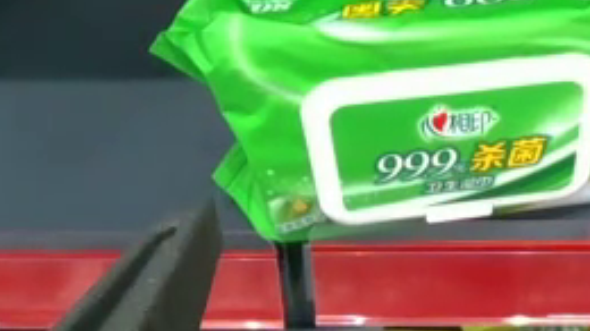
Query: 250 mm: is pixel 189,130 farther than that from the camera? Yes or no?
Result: Yes
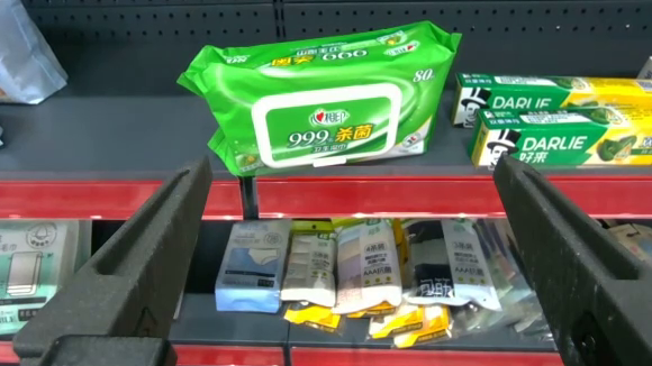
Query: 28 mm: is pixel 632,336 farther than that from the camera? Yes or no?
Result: Yes
